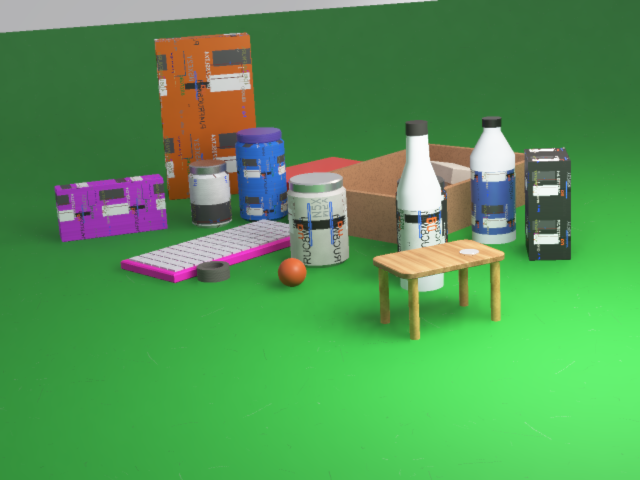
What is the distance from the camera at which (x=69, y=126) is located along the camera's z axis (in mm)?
3231

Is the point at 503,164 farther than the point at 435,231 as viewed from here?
Yes

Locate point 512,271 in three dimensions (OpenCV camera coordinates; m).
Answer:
(0.276, 0.045, 1.761)

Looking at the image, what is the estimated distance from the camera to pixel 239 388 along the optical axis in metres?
1.386

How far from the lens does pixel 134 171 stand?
2608 millimetres

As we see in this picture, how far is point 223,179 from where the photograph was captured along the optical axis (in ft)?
6.840

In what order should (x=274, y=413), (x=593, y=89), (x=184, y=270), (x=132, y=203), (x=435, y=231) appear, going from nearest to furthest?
(x=274, y=413) → (x=435, y=231) → (x=184, y=270) → (x=132, y=203) → (x=593, y=89)

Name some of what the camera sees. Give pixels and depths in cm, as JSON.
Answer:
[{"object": "jar", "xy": [210, 193], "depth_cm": 207.8}]

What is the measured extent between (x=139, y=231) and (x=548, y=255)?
710mm

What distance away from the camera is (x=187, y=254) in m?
1.882

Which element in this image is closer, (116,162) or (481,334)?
(481,334)

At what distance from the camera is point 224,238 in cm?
196.6

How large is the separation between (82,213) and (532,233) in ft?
2.488

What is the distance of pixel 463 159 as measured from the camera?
7.458 feet

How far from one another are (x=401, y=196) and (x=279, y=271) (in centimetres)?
20.7

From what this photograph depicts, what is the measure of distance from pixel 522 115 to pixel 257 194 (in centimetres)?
111.4

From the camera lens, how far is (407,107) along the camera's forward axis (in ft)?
10.579

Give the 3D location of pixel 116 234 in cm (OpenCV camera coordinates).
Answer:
(-34.6, -0.9, 208.8)
